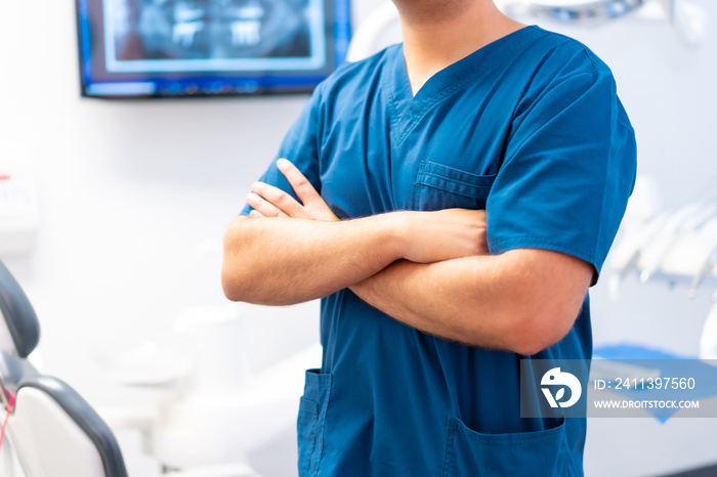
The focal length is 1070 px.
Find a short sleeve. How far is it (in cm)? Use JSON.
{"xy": [565, 171], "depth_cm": 123.5}
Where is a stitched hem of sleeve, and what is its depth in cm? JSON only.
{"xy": [545, 246], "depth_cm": 122.0}
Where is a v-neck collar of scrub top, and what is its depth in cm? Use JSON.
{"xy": [443, 80], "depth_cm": 137.3}
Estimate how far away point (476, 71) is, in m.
1.363
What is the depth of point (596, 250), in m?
1.231
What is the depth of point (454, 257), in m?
1.286
